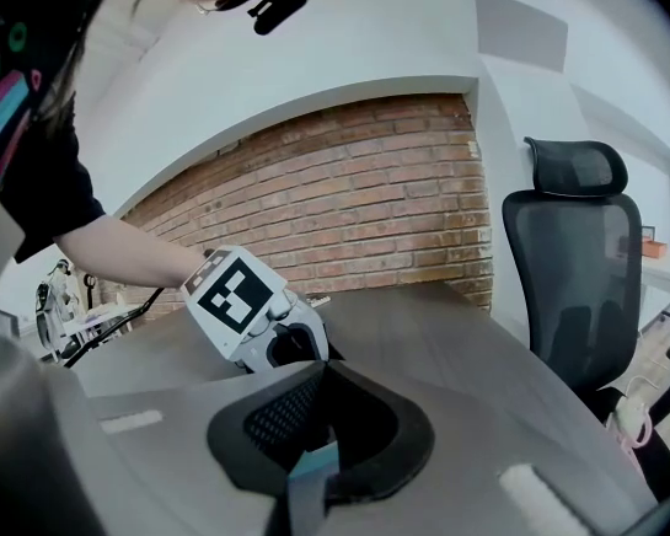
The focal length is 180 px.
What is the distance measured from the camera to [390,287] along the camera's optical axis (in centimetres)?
63.0

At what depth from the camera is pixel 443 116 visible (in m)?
0.486

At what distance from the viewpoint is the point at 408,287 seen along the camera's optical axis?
59.5cm

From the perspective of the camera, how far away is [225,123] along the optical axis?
0.499 m

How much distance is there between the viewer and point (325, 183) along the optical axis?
2.016 feet

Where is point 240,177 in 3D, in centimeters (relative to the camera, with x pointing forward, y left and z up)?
(66.7, 38.5, 37.3)

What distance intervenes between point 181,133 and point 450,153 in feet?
3.419

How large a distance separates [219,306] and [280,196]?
604mm

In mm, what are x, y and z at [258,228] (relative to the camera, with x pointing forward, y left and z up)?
(691, 300, 159)

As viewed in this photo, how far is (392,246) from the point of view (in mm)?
613

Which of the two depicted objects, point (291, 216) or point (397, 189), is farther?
point (291, 216)

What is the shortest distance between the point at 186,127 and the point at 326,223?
0.727 metres

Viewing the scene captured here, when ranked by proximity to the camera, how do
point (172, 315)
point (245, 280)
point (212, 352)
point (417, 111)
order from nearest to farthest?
point (245, 280), point (212, 352), point (417, 111), point (172, 315)

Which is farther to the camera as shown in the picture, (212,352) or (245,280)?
(212,352)

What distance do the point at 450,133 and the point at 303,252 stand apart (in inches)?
26.60

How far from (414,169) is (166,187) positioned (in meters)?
1.202

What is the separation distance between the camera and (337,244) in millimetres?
647

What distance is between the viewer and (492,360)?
0.716 feet

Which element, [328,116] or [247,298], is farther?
[328,116]

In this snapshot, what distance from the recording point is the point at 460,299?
44.0cm

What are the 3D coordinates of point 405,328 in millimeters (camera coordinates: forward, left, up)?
(367, -148, -127)

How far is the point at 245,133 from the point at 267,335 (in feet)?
2.410

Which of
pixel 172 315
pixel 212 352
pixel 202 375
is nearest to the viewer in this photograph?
pixel 202 375
